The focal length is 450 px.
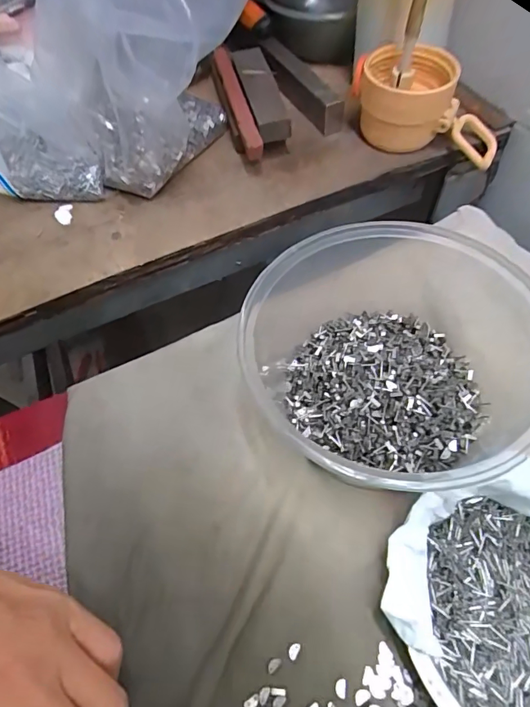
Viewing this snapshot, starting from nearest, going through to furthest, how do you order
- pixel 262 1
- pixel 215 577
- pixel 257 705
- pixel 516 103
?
pixel 257 705
pixel 215 577
pixel 516 103
pixel 262 1

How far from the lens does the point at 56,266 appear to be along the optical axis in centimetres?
29.6

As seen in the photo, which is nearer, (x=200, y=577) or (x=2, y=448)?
(x=200, y=577)

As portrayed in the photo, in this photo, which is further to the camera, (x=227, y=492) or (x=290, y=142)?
(x=290, y=142)

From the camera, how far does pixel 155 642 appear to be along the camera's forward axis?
20.2cm

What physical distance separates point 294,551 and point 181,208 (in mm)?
237

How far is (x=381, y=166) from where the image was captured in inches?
13.11

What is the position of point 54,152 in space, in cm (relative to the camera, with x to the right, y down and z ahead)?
(-15.8, -15.1, 33.9)

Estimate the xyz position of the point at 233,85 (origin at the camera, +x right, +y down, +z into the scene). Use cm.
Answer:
(-2.5, -21.5, 36.2)

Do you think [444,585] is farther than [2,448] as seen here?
No

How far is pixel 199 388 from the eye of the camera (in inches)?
11.04

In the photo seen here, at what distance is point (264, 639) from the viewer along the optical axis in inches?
7.92

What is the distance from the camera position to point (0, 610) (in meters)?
0.173

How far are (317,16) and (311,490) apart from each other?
1.181 ft

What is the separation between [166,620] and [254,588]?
42mm

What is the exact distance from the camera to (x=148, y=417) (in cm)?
27.5

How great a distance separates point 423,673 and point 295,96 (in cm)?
37.8

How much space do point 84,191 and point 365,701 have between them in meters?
0.344

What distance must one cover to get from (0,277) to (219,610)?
0.242 m

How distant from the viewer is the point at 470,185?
0.363 m

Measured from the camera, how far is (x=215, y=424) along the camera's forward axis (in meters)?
0.263

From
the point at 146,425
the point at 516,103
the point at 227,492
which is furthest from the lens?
the point at 516,103

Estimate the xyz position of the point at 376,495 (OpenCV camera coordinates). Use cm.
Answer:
(5.9, 7.5, 24.0)
